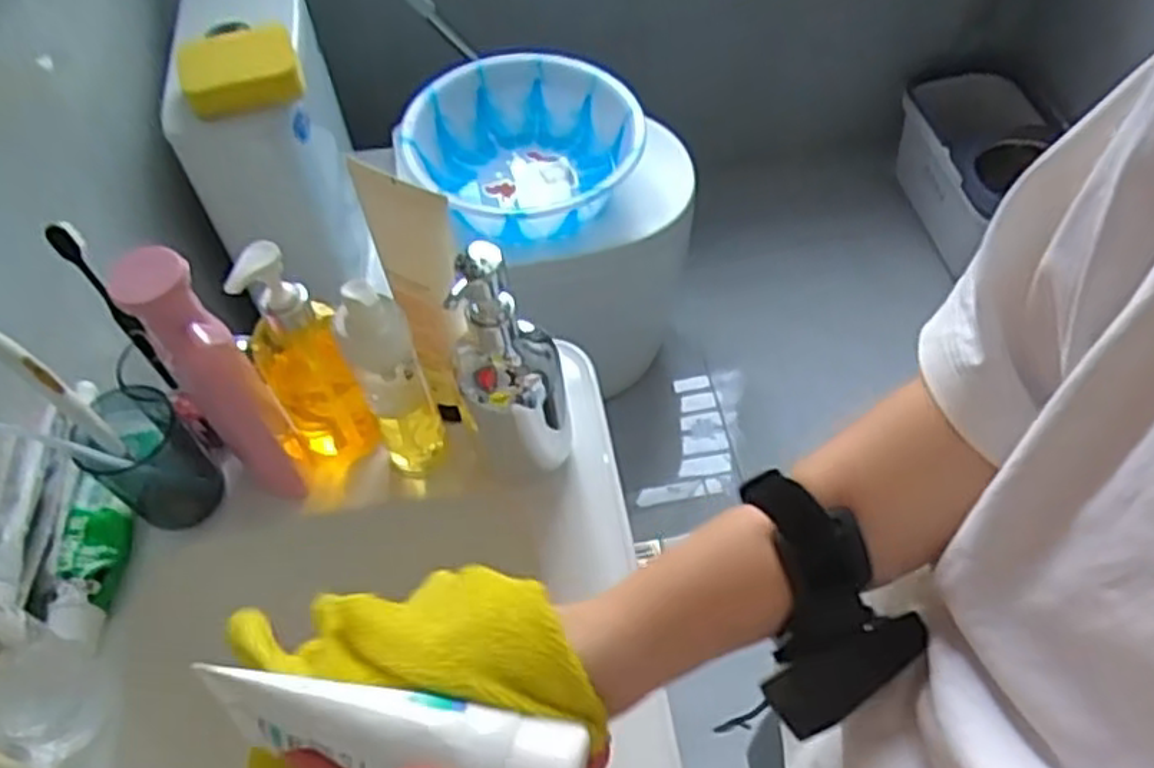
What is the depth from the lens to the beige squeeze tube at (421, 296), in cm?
61.2
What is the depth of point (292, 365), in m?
0.597
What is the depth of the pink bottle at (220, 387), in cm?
58.8
